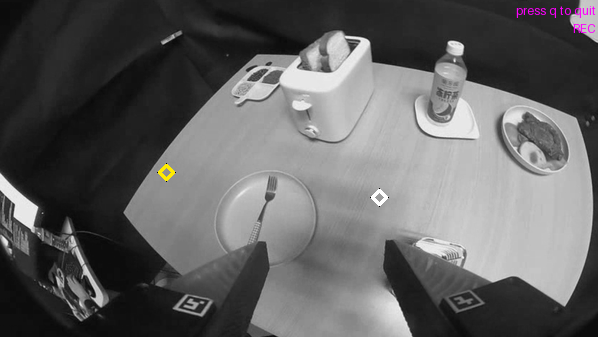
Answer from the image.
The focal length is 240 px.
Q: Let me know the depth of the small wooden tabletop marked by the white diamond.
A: 40.2 centimeters
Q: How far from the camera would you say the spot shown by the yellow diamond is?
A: 59.9 centimeters
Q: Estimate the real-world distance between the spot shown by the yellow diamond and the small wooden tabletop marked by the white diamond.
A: 55.7 centimeters
